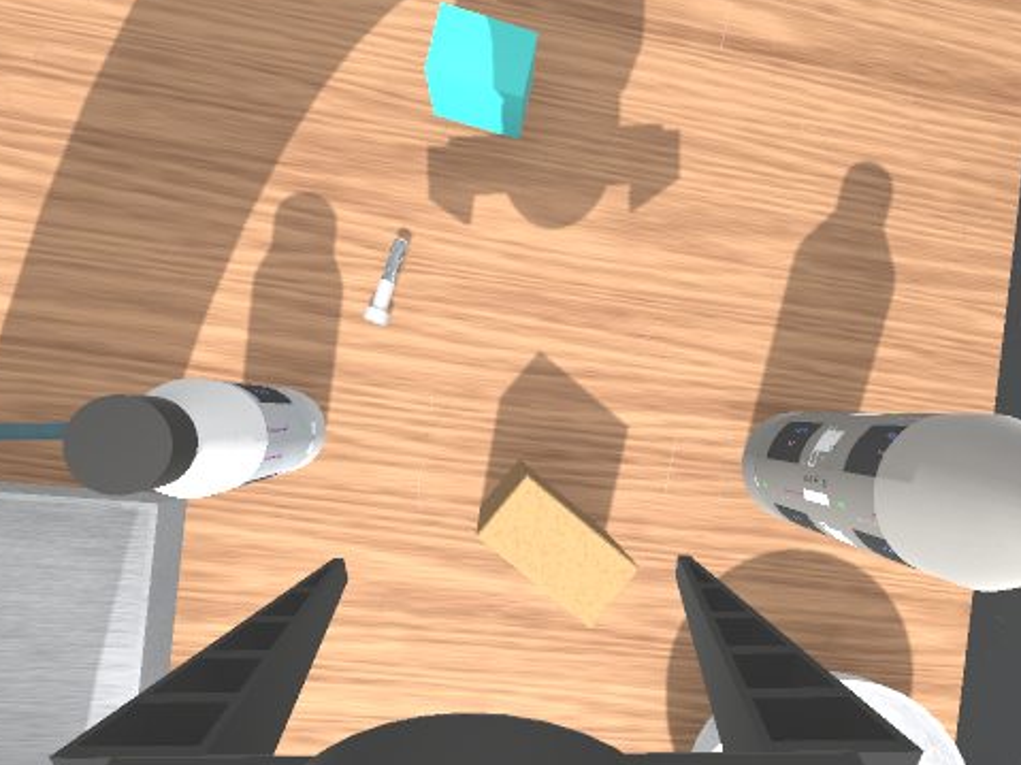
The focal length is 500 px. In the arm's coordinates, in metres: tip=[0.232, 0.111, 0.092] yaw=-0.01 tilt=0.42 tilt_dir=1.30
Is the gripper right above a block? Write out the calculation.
Block: pixel (480, 71)
Going straight down, the gripper lands at: (501, 478)
Error right in the picture ≈ -0.009 m
Error up in the picture ≈ 0.198 m
Picture right, in the arm's axes = (cos(yaw), sin(yaw)) = (cos(-0.01), sin(-0.01)) = (1.000, -0.010)
Picture up, in the arm's axes = (-sin(yaw), cos(yaw)) = (0.010, 1.000)
Move = error right × picture right + error up × picture up = -0.009 × (1.000, -0.010) + 0.198 × (0.010, 1.000) = (-0.007, 0.198) m
New position = tip + move = (0.232, 0.111) + (-0.007, 0.198) = (0.225, 0.309) m
Distance to move = √((-0.007)² + 0.198²) = 0.198 m
Lined up (within 0.02 m)? 0.198 ≥ 0.02, so no
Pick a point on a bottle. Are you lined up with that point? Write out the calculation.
Bottle: pixel (192, 437)
Going straight down, the gripper lands at: (501, 478)
Error right in the picture ≈ -0.100 m
Error up in the picture ≈ 0.030 m
Picture right, in the arm's axes = (cos(yaw), sin(yaw)) = (cos(-0.01), sin(-0.01)) = (1.000, -0.010)
Picture up, in the arm's axes = (-sin(yaw), cos(yaw)) = (0.010, 1.000)
Move = error right × picture right + error up × picture up = -0.100 × (1.000, -0.010) + 0.030 × (0.010, 1.000) = (-0.100, 0.031) m
New position = tip + move = (0.232, 0.111) + (-0.100, 0.031) = (0.132, 0.142) m
Distance to move = √((-0.100)² + 0.031²) = 0.105 m
Lined up (within 0.02 m)? 0.105 ≥ 0.02, so no
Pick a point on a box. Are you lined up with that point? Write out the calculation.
Box: pixel (555, 544)
Going straight down, the gripper lands at: (501, 478)
Error right in the picture ≈ 0.021 m
Error up in the picture ≈ -0.019 m
Picture right, in the arm's axes = (cos(yaw), sin(yaw)) = (cos(-0.01), sin(-0.01)) = (1.000, -0.010)
Picture up, in the arm's axes = (-sin(yaw), cos(yaw)) = (0.010, 1.000)
Move = error right × picture right + error up × picture up = 0.021 × (1.000, -0.010) + (-0.019) × (0.010, 1.000) = (0.021, -0.019) m
New position = tip + move = (0.232, 0.111) + (0.021, -0.019) = (0.253, 0.092) m
Distance to move = √(0.021² + (-0.019)²) = 0.028 m
Lined up (within 0.02 m)? 0.028 ≥ 0.02, so no
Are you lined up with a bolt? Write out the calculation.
Bolt: pixel (386, 284)
Going straight down, the gripper lands at: (501, 478)
Error right in the picture ≈ -0.059 m
Error up in the picture ≈ 0.103 m
Picture right, in the arm's axes = (cos(yaw), sin(yaw)) = (cos(-0.01), sin(-0.01)) = (1.000, -0.010)
Picture up, in the arm's axes = (-sin(yaw), cos(yaw)) = (0.010, 1.000)
Move = error right × picture right + error up × picture up = -0.059 × (1.000, -0.010) + 0.103 × (0.010, 1.000) = (-0.058, 0.104) m
New position = tip + move = (0.232, 0.111) + (-0.058, 0.104) = (0.174, 0.215) m
Distance to move = √((-0.058)² + 0.104²) = 0.119 m
Lined up (within 0.02 m)? 0.119 ≥ 0.02, so no
